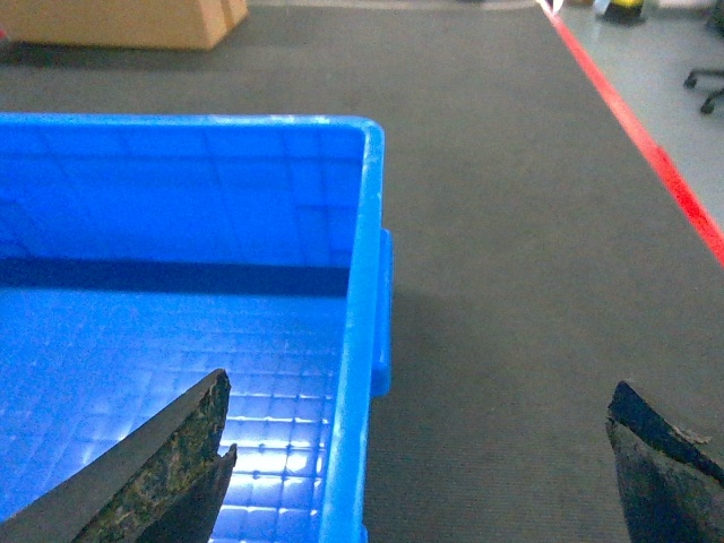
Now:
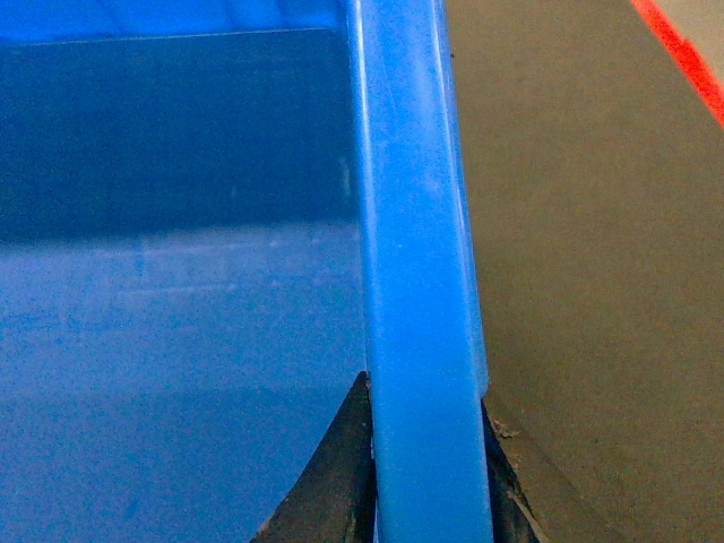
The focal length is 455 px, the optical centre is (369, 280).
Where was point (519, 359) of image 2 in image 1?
[454, 388]
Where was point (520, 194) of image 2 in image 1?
[469, 265]
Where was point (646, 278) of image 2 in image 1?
[568, 334]
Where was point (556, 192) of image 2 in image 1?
[498, 266]
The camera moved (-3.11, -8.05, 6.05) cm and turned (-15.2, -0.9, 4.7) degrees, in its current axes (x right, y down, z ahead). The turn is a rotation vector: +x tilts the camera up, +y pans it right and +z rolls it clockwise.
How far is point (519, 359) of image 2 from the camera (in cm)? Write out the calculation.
In image 1: (454, 388)
Lens distortion: small
Without the rotation = (454, 388) rotated by (15.2, 0.9, -4.7) degrees = (463, 258)
Disparity in y = 258 - 359 = -101 px
Pixels from centre = 258 - 280 = -22 px
Depth = (focal length · move down - pixels from centre · move ahead) / disparity = (455 · (-8.05) - (-22) · 6.05) / (-101) = (-3662.75 - (-133.1)) / (-101) = -3529.65 / (-101) = 34.9 cm
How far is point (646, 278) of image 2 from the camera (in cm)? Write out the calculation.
In image 1: (568, 334)
Lens distortion: small
Without the rotation = (568, 334) rotated by (15.2, 0.9, -4.7) degrees = (577, 195)
Disparity in y = 195 - 278 = -83 px
Pixels from centre = 195 - 280 = -85 px
Depth = (focal length · move down - pixels from centre · move ahead) / disparity = (455 · (-8.05) - (-85) · 6.05) / (-83) = (-3662.75 - (-514.25)) / (-83) = -3148.5 / (-83) = 37.9 cm
